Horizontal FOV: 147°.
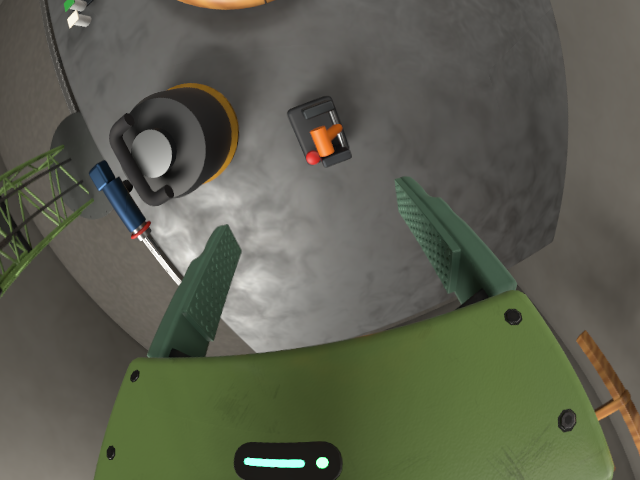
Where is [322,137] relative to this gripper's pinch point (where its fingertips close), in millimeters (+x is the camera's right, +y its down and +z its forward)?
(7, -87, 85)

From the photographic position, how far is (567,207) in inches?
34.54

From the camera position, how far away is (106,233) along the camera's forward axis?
1112 mm

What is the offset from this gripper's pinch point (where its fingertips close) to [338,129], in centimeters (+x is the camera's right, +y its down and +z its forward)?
(2.5, -11.1, 11.6)

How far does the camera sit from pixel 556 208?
45.6 cm

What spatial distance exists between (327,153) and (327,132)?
2.6 centimetres

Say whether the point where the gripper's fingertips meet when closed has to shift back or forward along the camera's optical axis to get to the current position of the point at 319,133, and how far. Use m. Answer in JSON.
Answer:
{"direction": "forward", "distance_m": 0.082}

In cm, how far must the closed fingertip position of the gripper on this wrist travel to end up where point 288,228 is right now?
26.1

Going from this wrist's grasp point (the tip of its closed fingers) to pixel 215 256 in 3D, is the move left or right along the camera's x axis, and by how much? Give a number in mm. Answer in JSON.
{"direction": "left", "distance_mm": 50}

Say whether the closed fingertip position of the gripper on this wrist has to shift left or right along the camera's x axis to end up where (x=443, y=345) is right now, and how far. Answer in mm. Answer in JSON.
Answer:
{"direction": "right", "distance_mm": 27}

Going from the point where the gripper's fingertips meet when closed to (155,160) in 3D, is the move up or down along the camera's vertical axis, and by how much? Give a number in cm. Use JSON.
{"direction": "up", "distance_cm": 6.8}

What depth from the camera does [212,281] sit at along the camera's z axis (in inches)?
4.45

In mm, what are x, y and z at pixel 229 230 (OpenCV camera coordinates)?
(-55, -6, 145)

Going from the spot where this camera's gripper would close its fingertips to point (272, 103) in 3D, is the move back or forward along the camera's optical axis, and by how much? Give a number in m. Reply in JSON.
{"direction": "forward", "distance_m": 0.150}

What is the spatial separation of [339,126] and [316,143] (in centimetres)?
5.2

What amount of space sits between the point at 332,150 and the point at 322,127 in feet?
0.085

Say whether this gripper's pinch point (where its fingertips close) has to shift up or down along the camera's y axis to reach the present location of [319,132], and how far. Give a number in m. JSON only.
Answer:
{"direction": "up", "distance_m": 0.091}

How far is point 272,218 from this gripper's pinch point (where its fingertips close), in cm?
25.4

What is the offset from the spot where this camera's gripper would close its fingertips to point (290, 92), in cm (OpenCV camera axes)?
(-3.5, -18.3, 14.4)

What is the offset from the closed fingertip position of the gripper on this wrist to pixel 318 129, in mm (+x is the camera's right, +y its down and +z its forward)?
(3, -94, 81)
